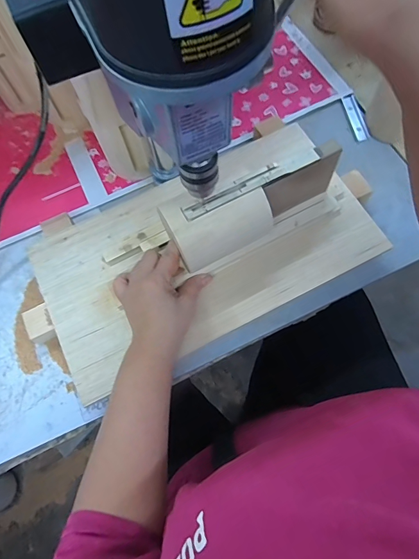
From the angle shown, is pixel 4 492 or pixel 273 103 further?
pixel 4 492

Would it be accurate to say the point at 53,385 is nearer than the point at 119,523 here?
No

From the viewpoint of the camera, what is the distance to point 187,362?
422mm

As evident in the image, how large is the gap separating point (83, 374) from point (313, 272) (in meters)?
0.282

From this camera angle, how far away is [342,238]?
434 millimetres

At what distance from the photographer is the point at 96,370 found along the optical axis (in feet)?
1.292

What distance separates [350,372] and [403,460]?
14.97 inches

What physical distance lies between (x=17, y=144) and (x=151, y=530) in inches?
21.14

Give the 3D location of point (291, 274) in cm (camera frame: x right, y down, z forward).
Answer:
(9.5, -0.5, 42.1)

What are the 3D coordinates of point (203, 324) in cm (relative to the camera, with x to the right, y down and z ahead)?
(-0.7, 5.1, 40.6)

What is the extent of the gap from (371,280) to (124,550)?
1.217ft

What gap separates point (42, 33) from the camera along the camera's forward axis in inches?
8.39

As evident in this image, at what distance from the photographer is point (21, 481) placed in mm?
989

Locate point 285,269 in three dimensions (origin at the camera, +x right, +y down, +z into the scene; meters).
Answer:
(0.088, -0.011, 0.423)

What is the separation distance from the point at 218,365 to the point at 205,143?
2.971 ft

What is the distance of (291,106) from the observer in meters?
0.540

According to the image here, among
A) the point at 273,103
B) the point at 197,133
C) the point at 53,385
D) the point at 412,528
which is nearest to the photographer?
the point at 412,528

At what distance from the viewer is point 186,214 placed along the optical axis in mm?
355

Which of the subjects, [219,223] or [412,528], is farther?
[219,223]

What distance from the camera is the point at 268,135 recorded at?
0.498 metres

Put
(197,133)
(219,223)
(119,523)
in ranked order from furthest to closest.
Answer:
(219,223) > (119,523) > (197,133)

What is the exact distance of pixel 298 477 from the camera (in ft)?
0.677
